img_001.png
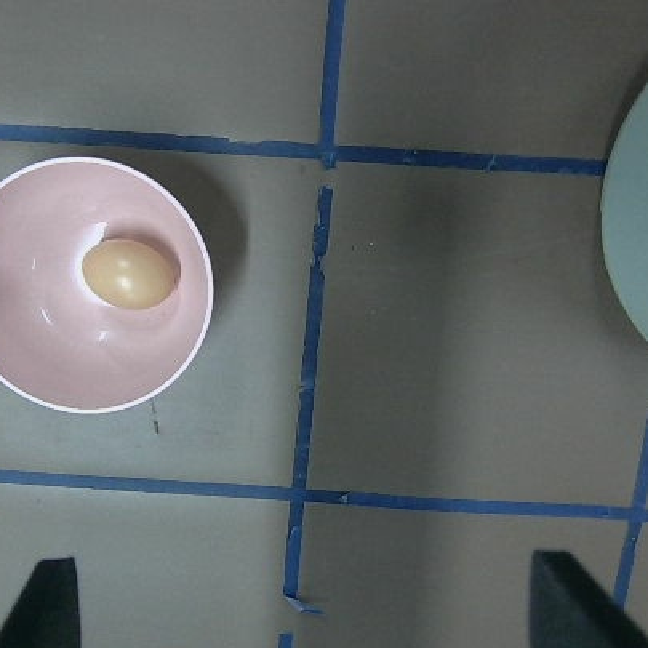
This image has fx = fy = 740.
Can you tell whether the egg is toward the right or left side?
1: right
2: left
2: left
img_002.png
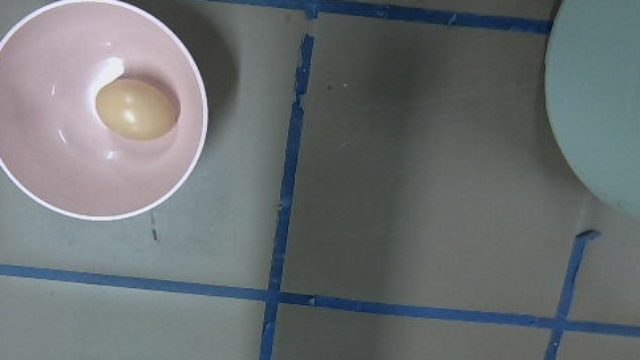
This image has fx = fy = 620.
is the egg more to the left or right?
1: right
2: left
2: left
